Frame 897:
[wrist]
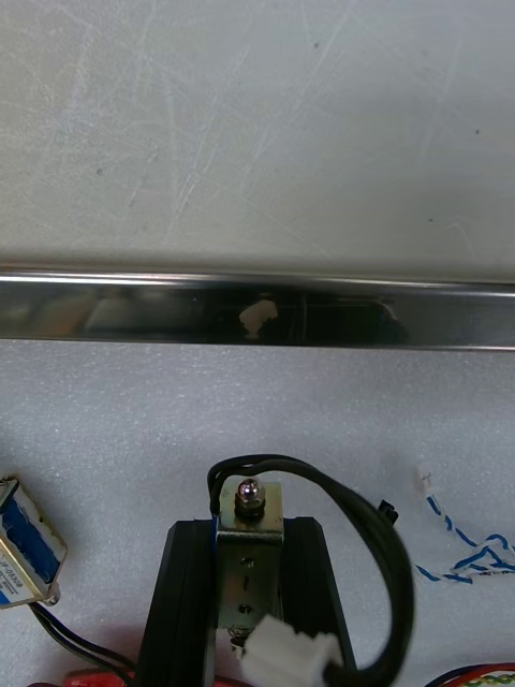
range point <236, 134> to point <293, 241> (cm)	2.5
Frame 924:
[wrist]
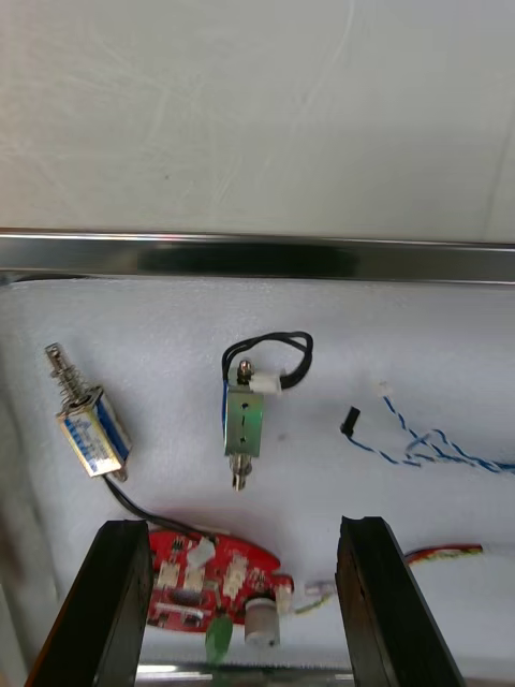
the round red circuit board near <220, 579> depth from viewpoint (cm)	18.7
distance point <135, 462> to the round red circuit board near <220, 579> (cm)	6.7
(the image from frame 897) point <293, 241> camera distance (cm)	9.3
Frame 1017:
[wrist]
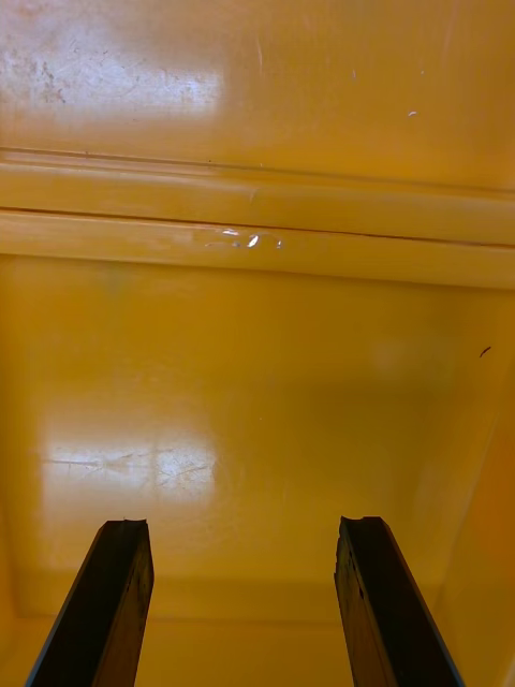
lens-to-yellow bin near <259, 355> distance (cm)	23.1
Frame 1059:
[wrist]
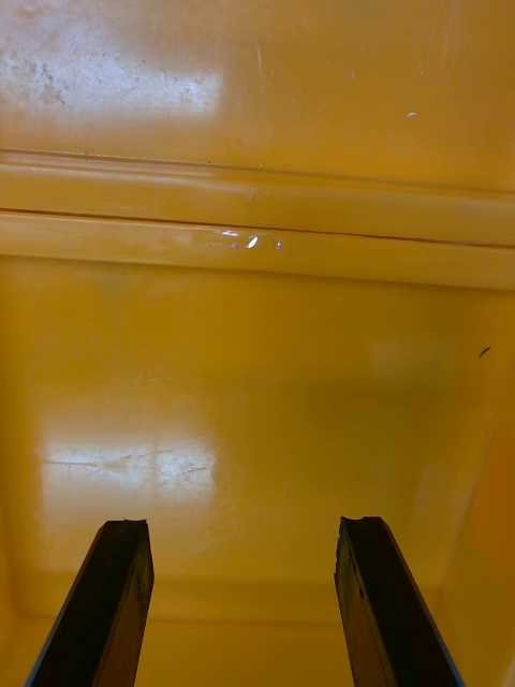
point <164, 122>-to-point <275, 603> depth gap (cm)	10.4
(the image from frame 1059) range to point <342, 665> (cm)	29.0
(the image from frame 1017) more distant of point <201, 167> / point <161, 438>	point <161, 438>
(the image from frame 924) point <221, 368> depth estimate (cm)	16.1
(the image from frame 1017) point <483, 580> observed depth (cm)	26.0
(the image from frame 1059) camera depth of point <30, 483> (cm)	25.8
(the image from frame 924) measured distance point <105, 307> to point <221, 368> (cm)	4.8
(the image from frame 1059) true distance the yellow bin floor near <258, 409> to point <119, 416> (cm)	8.0
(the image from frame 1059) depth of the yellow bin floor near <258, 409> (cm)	24.3
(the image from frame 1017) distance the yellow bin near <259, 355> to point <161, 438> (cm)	7.8
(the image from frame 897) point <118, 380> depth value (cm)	10.4
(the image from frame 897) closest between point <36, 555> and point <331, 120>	point <331, 120>
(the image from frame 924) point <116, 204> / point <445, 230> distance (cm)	11.2
